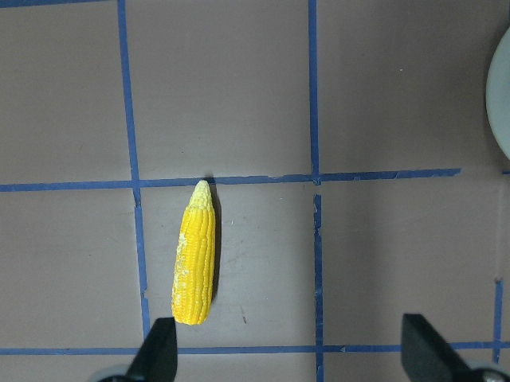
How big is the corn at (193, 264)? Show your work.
Physical size ≈ 18.1 cm
Opposite edges: (189, 324), (201, 180)
Apparent size = sqrt((201 - 189)^2 + (324 - 180)^2) = 144 px
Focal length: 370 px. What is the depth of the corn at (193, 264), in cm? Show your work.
Distance from the camera = focal length * physical size / apparent size = 370 * 18.1 / 144 = 46.5 cm
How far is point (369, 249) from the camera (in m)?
0.491
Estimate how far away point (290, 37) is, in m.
0.459
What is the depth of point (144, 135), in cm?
48.2
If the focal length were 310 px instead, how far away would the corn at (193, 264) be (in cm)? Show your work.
Distance from the camera = focal length * physical size / apparent size = 310 * 18.1 / 144 = 39.0 cm
